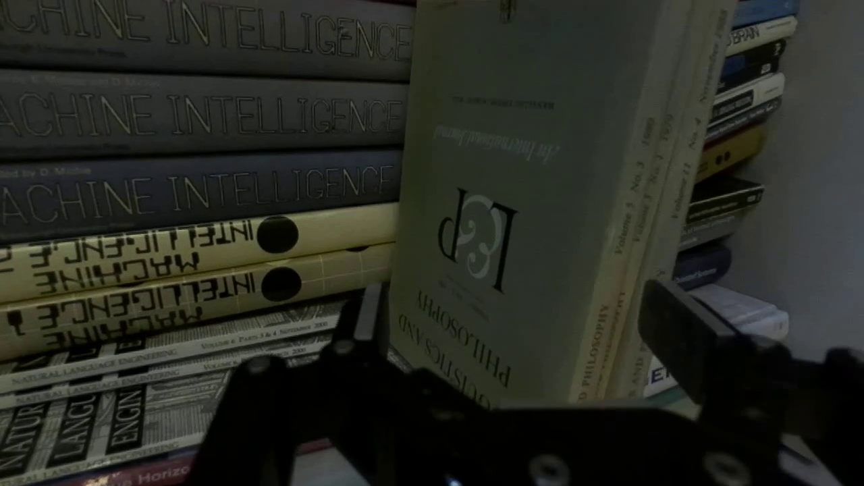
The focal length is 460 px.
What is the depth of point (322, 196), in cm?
27.7
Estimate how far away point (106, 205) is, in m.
0.229
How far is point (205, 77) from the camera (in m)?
0.231
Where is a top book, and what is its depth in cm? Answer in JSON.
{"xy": [334, 39], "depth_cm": 25.0}
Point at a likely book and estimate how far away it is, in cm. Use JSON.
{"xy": [67, 321], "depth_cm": 23.4}
